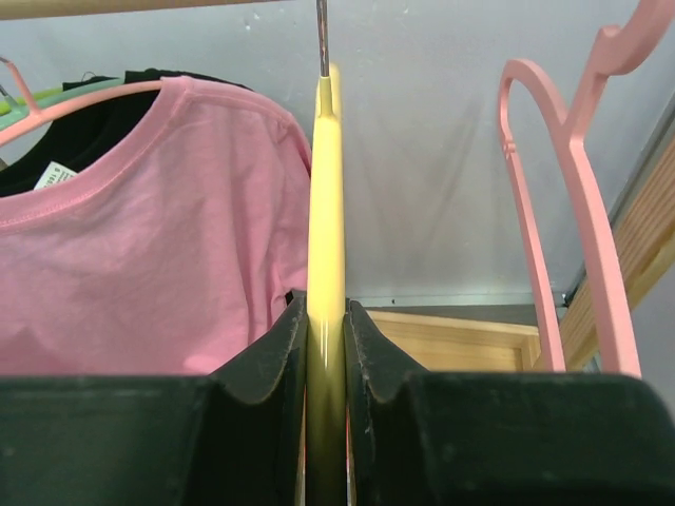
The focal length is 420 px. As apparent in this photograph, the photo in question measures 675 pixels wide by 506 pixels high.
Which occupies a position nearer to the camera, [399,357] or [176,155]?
[399,357]

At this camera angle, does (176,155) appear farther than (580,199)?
Yes

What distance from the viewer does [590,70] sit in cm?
18.7

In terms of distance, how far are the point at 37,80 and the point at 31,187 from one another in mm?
289

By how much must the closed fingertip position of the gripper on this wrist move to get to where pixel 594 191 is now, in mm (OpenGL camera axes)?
(121, 48, -36)

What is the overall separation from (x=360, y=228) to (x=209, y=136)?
0.314 meters

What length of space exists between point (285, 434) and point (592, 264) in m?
0.160

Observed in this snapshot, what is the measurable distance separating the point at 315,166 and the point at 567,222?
561 mm

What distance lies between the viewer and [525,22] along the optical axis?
1.300 feet

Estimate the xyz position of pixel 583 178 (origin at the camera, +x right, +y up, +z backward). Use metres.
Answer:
(0.117, 0.037, -0.191)

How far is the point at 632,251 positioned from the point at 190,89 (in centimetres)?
34.1

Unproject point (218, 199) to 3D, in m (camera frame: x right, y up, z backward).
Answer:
(-0.104, 0.054, -0.381)

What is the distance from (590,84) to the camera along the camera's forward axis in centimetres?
18.9

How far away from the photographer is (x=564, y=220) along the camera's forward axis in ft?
1.931

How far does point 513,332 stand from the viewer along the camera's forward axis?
0.604m

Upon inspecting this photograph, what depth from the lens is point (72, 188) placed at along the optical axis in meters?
0.282

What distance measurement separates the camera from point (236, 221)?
40.9 centimetres

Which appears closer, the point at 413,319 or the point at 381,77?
the point at 381,77

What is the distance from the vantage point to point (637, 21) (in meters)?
0.148

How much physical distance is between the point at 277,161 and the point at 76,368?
25.6cm

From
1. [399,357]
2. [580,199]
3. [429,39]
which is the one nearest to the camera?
[399,357]

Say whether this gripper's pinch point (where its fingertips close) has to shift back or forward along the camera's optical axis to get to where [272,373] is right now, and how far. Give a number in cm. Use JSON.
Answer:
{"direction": "back", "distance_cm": 6.8}

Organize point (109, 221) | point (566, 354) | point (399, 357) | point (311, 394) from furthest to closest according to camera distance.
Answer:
point (566, 354) > point (109, 221) > point (311, 394) > point (399, 357)

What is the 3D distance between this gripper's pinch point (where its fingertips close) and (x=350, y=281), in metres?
0.577

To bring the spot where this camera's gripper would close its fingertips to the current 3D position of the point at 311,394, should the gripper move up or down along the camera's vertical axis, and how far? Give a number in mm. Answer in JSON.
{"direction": "down", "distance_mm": 19}

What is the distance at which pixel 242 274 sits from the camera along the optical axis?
438 mm

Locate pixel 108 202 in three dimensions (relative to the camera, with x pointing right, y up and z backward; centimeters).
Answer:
(-16.6, 4.1, -30.6)
